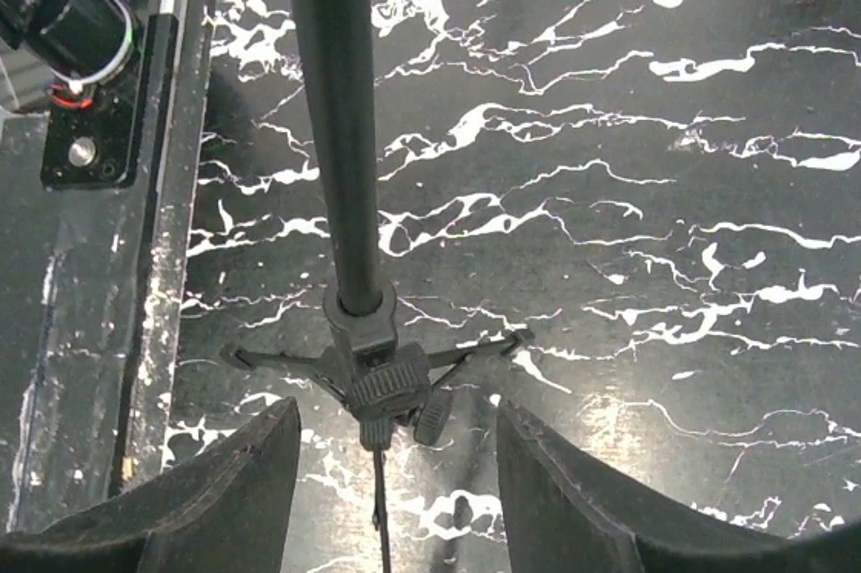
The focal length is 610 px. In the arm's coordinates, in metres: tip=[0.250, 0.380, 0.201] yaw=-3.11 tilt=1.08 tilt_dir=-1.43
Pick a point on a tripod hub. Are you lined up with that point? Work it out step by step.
Tripod hub: at (378, 375)
Spot straight below the gripper: (399, 416)
Gap right in the picture ≈ -0.004 m
Gap up in the picture ≈ 0.010 m
Picture right, in the arm's axes = (cos(yaw), sin(yaw)) = (cos(-3.11), sin(-3.11)) = (-1.000, -0.032)
Picture up, in the arm's axes = (-sin(yaw), cos(yaw)) = (0.032, -1.000)
Move = gap right · picture right + gap up · picture up = -0.004 · (-1.000, -0.032) + 0.010 · (0.032, -1.000) = (0.004, -0.010) m
New position = tip + move = (0.250, 0.380) + (0.004, -0.010) = (0.254, 0.370) m
Distance to move = √(0.004² + (-0.010)²) = 0.011 m
Lined up (within 0.02 m)? 0.011 < 0.02, so yes
